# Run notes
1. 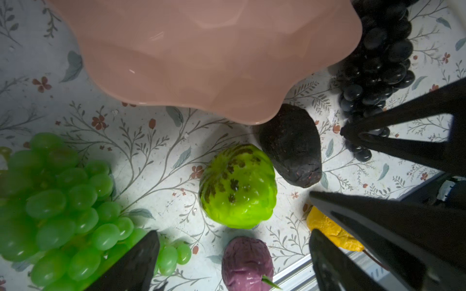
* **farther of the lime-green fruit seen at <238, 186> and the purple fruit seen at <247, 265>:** The purple fruit
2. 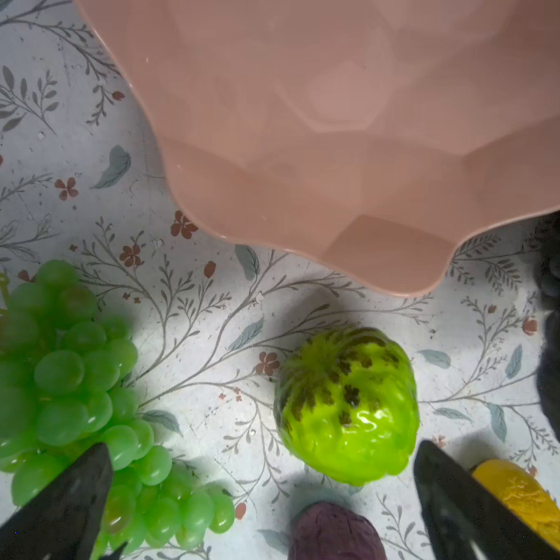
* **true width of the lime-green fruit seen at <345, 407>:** 6.8 cm
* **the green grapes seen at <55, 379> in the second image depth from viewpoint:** 12.7 cm
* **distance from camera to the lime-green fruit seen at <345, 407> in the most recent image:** 13.8 cm
